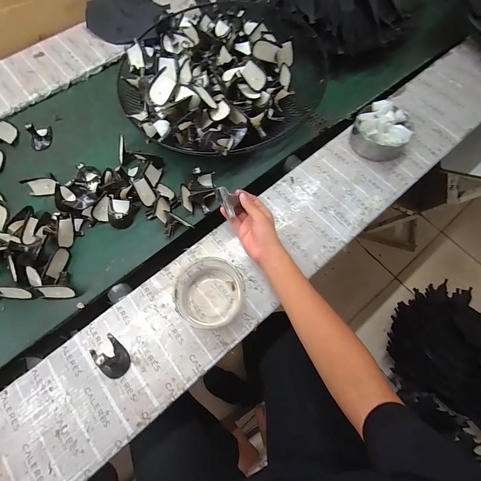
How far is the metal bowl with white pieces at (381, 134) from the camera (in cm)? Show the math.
Edge pixels: (350, 132), (413, 132)
Actual size ≈ 14.0 cm
Apparent size = 413 - 350 = 63 px
Focal length ≈ 260 px
Depth = focal length · actual size / apparent size = 260 · 14.0 / 63 = 57.8 cm
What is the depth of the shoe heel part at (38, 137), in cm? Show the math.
Edge pixels: (25, 128), (51, 129)
Actual size ≈ 6.4 cm
Apparent size = √((51 - 25)² + (129 - 128)²) = 26 px
Depth = focal length · actual size / apparent size = 260 · 6.4 / 26 = 64.0 cm
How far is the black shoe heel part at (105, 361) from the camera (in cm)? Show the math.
Edge pixels: (92, 349), (119, 378)
Actual size ≈ 6.5 cm
Apparent size = √((119 - 92)² + (378 - 349)²) = 40 px
Depth = focal length · actual size / apparent size = 260 · 6.5 / 40 = 42.2 cm
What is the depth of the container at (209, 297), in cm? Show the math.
Edge pixels: (209, 257), (209, 329)
Actual size ≈ 12.7 cm
Apparent size = 329 - 257 = 72 px
Depth = focal length · actual size / apparent size = 260 · 12.7 / 72 = 45.9 cm
